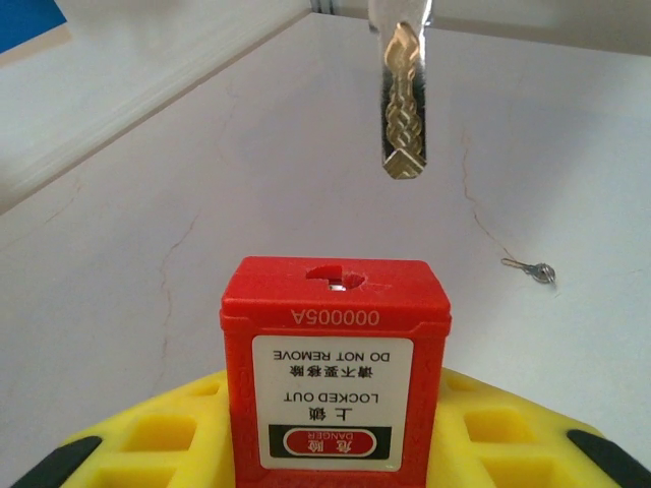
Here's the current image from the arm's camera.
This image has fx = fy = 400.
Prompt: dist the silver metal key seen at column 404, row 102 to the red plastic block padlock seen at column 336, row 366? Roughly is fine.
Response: Roughly 4 centimeters.

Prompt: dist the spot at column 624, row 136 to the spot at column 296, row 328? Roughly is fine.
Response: Roughly 40 centimeters.

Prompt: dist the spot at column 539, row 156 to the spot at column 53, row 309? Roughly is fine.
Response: Roughly 44 centimeters.

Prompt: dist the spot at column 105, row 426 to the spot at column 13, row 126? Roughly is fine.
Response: Roughly 50 centimeters.

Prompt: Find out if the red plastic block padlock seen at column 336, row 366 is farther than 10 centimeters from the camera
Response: nope

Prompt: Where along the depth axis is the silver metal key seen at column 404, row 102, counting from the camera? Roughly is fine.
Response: About 6 centimeters.

